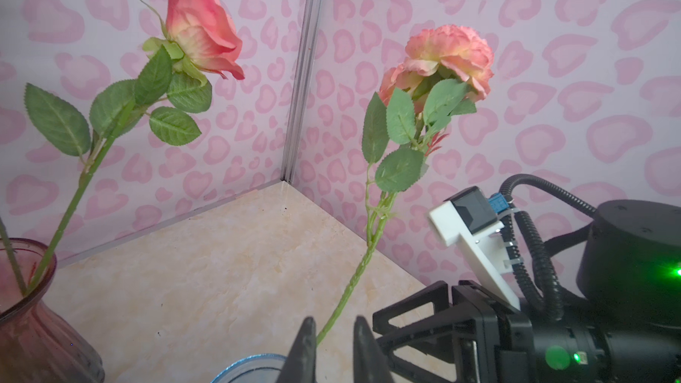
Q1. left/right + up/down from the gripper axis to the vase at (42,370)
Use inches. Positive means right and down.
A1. (-11.3, 7.0)

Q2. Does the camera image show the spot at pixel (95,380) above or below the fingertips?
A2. below

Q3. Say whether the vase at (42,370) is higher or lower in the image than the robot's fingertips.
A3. lower

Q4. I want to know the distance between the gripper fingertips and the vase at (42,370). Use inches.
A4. 13.8

